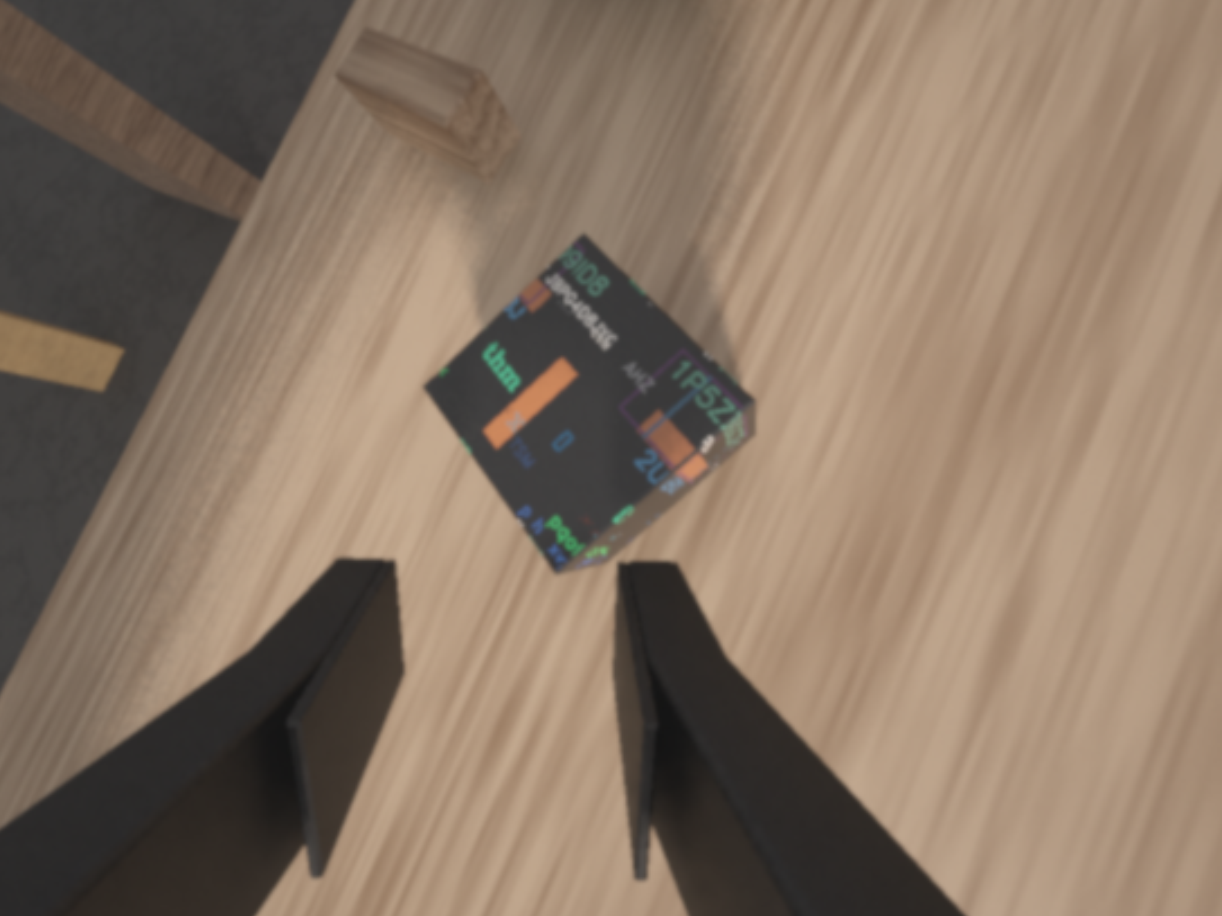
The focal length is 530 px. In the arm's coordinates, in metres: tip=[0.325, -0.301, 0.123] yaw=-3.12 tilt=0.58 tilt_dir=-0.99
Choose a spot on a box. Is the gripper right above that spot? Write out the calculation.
Box: pixel (590, 408)
Spot straight below the gripper: (622, 576)
Error right in the image ≈ 0.005 m (as if seen from straight overhead; perspective puts the point's pixel left of the landing spot)
Error up in the image ≈ 0.046 m
Image right, in the arm's axes = (cos(yaw), sin(yaw)) = (cos(-3.12), sin(-3.12)) = (-1.000, -0.022)
Image up, in the arm's axes = (-sin(yaw), cos(yaw)) = (0.022, -1.000)
Move = error right × image right + error up × image up = 0.005 × (-1.000, -0.022) + 0.046 × (0.022, -1.000) = (-0.004, -0.046) m
Target = tip + move = (0.325, -0.301) + (-0.004, -0.046) = (0.321, -0.347) m
Length of the move = √((-0.004)² + (-0.046)²) = 0.046 m
Lined up (within 0.02 m)? 0.046 ≥ 0.02, so no
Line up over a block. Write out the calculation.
Block: pixel (430, 102)
Spot straight below the gripper: (622, 576)
Error right in the image ≈ -0.061 m
Error up in the image ≈ 0.170 m
Image right, in the arm's axes = (cos(yaw), sin(yaw)) = (cos(-3.12), sin(-3.12)) = (-1.000, -0.022)
Image up, in the arm's axes = (-sin(yaw), cos(yaw)) = (0.022, -1.000)
Move = error right × image right + error up × image up = -0.061 × (-1.000, -0.022) + 0.170 × (0.022, -1.000) = (0.065, -0.169) m
Target = tip + move = (0.325, -0.301) + (0.065, -0.169) = (0.390, -0.470) m
Length of the move = √(0.065² + (-0.169)²) = 0.181 m
Lined up to begin with (within 0.02 m)? 0.181 ≥ 0.02, so no
